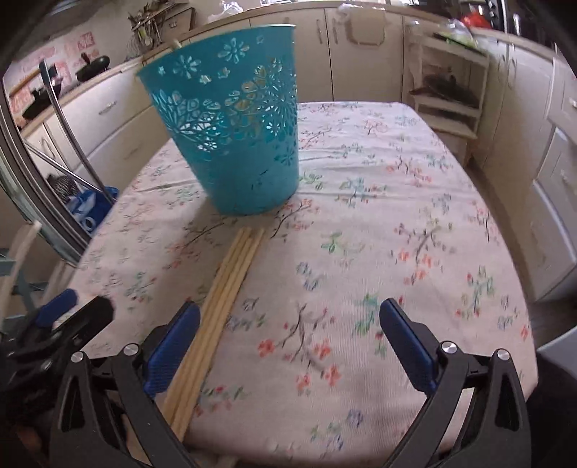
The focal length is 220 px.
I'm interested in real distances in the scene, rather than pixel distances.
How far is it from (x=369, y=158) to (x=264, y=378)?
0.250 metres

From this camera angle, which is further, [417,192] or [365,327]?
[417,192]

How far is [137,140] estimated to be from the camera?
1.015 metres

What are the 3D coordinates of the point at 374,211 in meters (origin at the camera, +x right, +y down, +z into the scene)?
(0.076, -0.027, 0.189)

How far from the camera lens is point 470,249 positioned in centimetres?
14.5

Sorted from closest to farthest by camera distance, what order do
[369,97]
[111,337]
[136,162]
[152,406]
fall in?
[152,406]
[111,337]
[369,97]
[136,162]

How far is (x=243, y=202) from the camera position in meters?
0.195

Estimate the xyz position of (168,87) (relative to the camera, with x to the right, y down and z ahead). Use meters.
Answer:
(-0.078, -0.099, 0.101)

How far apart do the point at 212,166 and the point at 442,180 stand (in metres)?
0.238

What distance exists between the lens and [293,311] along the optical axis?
0.143 m

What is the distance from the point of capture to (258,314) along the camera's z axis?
146mm

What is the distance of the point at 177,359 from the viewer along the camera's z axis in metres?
0.078

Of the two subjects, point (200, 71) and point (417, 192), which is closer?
point (200, 71)

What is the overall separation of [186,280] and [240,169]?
102mm

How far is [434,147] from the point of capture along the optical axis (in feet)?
0.803

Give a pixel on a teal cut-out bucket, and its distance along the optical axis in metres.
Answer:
[234, 133], 0.138 metres

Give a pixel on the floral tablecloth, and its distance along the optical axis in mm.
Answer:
(379, 223), 180 mm

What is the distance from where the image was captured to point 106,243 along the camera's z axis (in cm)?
21.5

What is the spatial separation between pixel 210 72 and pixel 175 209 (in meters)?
0.173
